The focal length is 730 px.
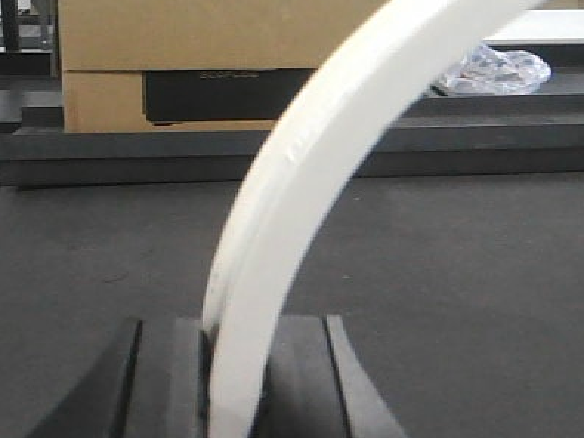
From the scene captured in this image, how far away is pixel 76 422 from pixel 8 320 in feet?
2.224

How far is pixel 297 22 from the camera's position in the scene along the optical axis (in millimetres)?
976

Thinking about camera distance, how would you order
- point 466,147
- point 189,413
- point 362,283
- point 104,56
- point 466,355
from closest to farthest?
point 189,413 → point 466,355 → point 362,283 → point 104,56 → point 466,147

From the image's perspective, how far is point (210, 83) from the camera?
986 mm

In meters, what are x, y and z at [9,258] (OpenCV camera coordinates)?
(-0.319, 0.045, 0.813)

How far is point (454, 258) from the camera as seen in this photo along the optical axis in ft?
2.806

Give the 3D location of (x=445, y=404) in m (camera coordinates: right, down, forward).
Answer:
(0.123, 0.150, 0.629)

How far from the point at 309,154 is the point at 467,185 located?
99.6 cm

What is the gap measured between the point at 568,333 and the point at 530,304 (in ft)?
0.170

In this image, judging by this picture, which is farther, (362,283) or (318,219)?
(362,283)

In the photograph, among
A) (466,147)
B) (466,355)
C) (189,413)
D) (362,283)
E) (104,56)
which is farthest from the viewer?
(466,147)

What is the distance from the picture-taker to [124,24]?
0.935m

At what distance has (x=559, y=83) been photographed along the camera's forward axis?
1.886 metres

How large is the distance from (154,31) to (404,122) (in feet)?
1.557

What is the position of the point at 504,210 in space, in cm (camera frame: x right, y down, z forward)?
(27.1, -1.2, 97.6)

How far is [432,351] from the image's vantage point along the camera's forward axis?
2.276 ft

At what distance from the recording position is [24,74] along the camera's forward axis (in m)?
1.795

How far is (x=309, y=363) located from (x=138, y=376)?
0.072 feet

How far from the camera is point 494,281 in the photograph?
2.670 feet

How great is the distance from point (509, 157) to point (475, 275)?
1.053 feet

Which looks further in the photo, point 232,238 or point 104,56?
point 104,56

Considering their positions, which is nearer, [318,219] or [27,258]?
[318,219]

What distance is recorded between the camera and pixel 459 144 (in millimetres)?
1052
